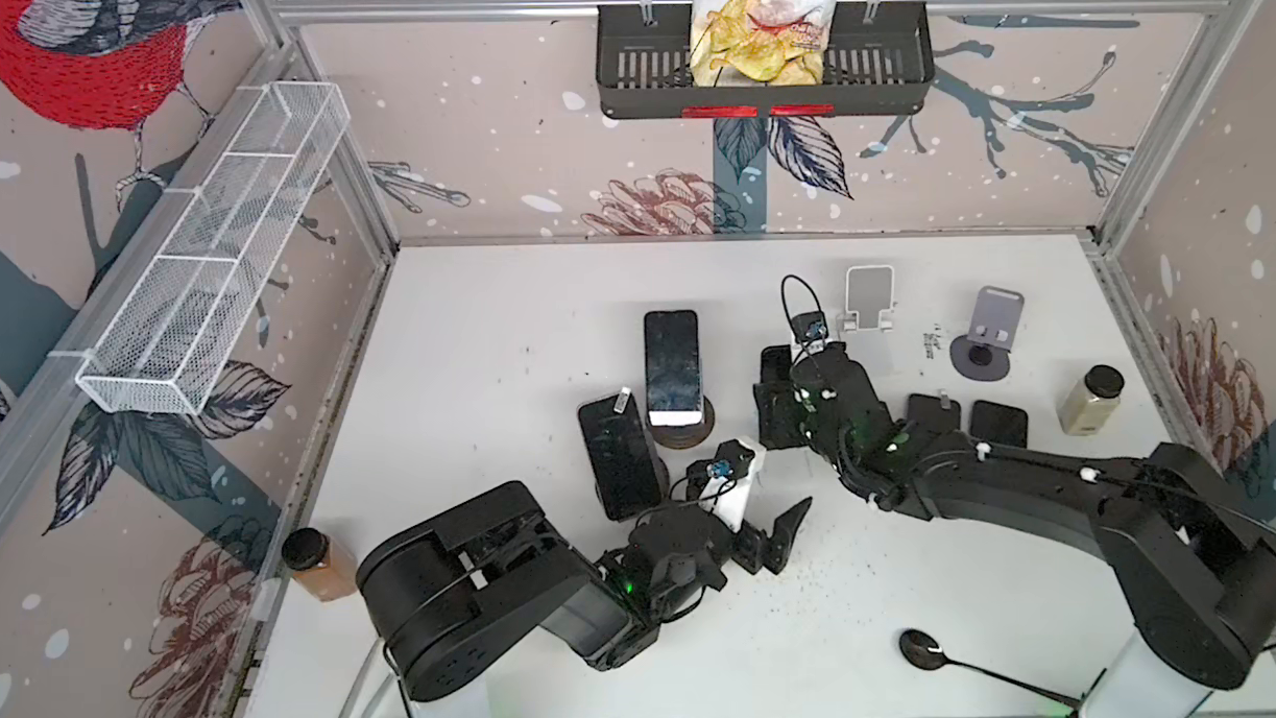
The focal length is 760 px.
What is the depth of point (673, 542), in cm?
68.0
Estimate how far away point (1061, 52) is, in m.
1.040
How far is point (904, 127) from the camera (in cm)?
114.2
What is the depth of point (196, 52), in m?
0.849
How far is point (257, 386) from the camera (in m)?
0.945
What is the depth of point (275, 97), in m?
0.924
